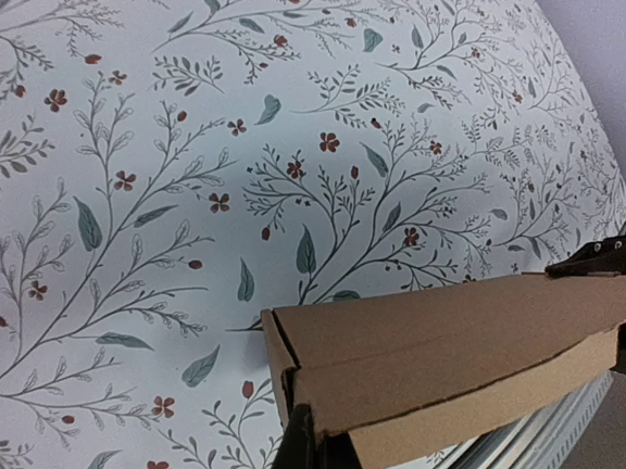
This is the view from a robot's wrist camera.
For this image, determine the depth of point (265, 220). About 0.240m
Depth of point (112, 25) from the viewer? About 0.216m
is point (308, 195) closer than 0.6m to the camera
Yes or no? Yes
